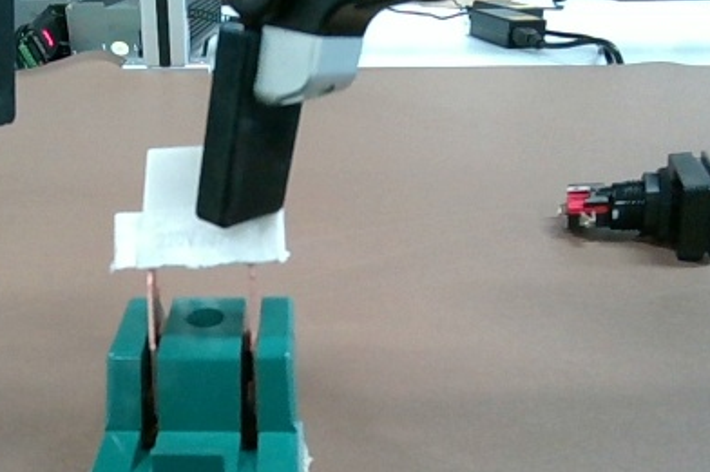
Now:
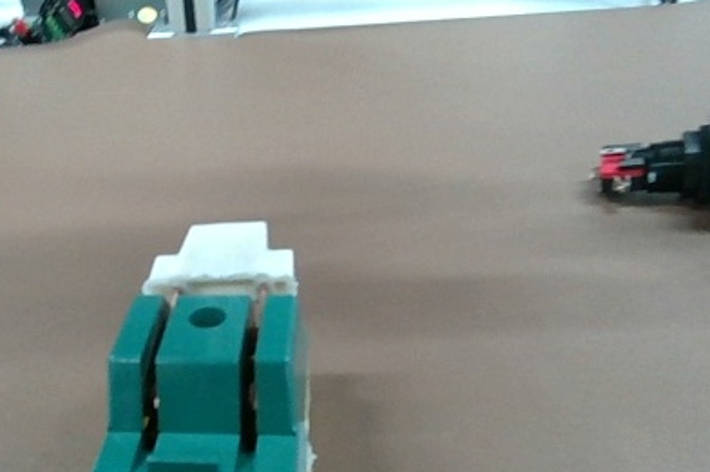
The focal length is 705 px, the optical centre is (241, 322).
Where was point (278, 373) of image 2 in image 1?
[278, 369]
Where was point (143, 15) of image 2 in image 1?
[117, 48]
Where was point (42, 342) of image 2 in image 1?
[23, 351]
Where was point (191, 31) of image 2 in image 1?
[164, 65]
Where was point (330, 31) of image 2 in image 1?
hidden
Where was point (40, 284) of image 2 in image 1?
[19, 296]
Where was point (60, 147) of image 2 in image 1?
[36, 167]
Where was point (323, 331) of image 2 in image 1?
[308, 347]
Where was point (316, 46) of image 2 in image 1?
hidden
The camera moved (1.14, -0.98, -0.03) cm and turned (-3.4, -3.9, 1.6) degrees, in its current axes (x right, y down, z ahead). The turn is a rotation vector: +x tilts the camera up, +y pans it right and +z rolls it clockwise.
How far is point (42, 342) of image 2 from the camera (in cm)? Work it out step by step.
Same point in image 1: (23, 351)
Lens distortion: small
With the camera's turn undone = (23, 351) rotated by (3.4, 3.9, -1.6) degrees = (75, 314)
Disparity in x = 75 − 42 = 33 px
Pixels from centre = 75 − 241 = -166 px
Depth = (focal length × move right − pixels from centre × move ahead) / disparity = (705 × 1.14 − (-166) × (-0.03)) / 33 = (803.7 − 4.98) / 33 = 798.72 / 33 = 24.2 cm
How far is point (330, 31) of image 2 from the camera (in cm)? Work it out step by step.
Same point in image 1: hidden, so can't triangulate
Depth ≈ 62.1 cm
